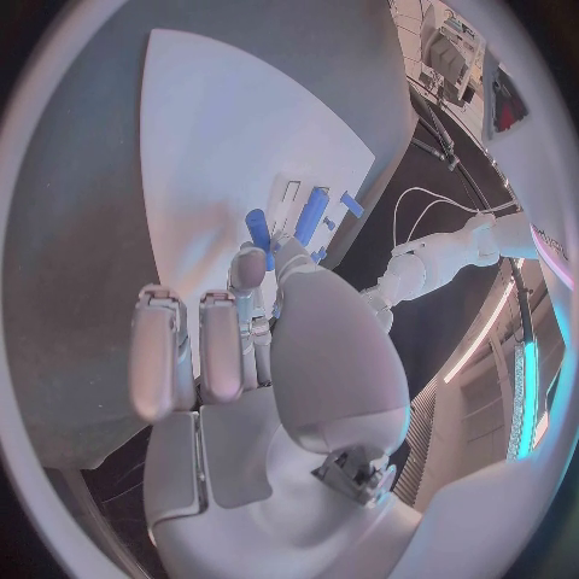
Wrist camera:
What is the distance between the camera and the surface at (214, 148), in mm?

About 82 millimetres.

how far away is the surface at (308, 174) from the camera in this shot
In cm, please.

About 16.6 centimetres.

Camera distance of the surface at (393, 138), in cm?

About 28.3 centimetres.

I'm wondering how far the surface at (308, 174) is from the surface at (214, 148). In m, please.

About 0.116 metres.

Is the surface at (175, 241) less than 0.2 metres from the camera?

Yes.

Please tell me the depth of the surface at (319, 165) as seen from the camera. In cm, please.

About 17.0 centimetres.

